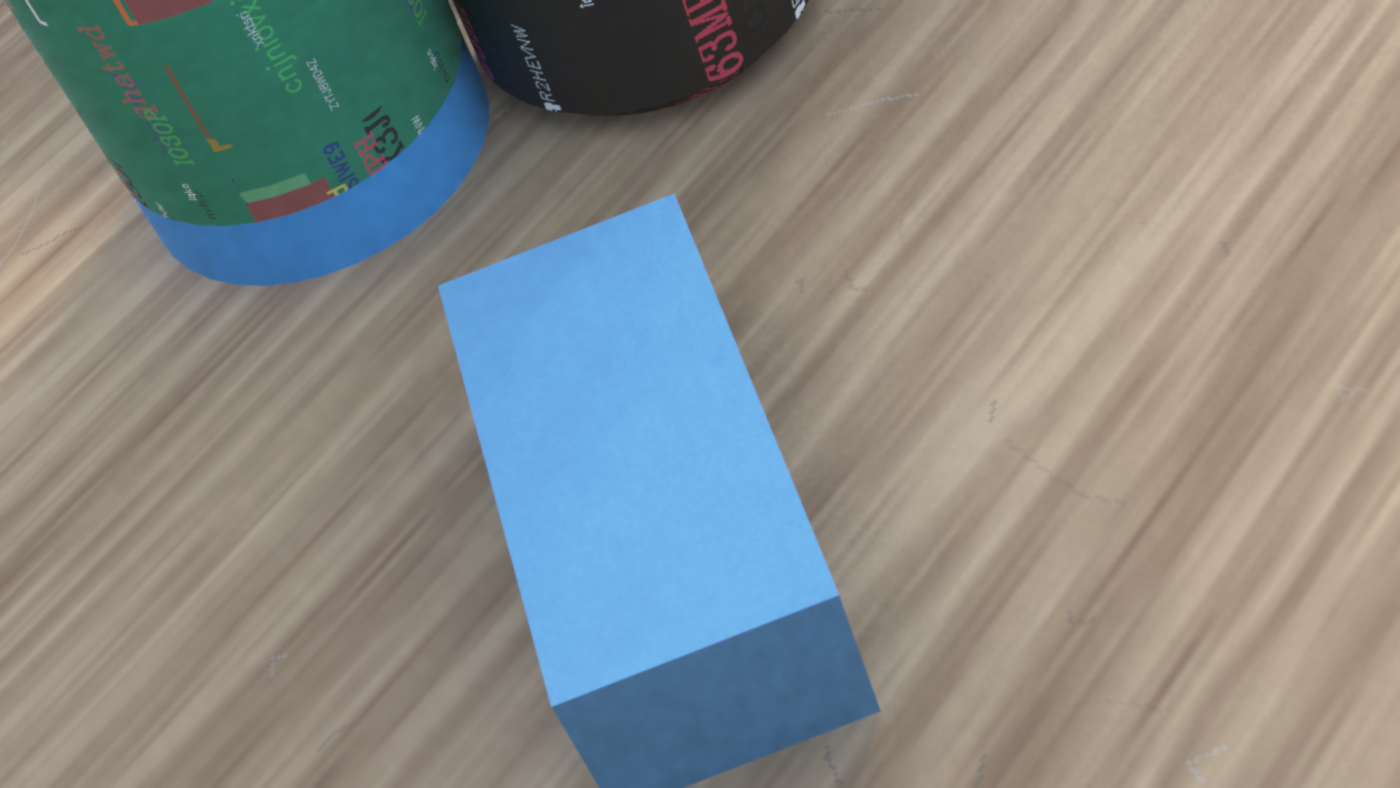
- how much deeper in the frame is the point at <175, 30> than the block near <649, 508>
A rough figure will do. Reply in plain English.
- Seen from the camera, the point at <175, 30> lies further off than the block near <649, 508> by about 5 cm.
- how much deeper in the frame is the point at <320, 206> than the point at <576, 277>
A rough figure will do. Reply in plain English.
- Seen from the camera, the point at <320, 206> lies further off than the point at <576, 277> by about 4 cm.
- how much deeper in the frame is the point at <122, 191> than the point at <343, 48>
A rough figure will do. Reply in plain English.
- Seen from the camera, the point at <122, 191> lies further off than the point at <343, 48> by about 6 cm.
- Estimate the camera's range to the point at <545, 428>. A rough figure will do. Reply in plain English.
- The distance from the camera to the point at <545, 428> is 27 cm.
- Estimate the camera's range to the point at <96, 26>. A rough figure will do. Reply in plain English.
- The camera is separated from the point at <96, 26> by 30 cm.
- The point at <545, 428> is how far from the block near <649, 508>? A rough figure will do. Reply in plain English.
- distance from the block near <649, 508> to the point at <545, 428> is roughly 2 cm
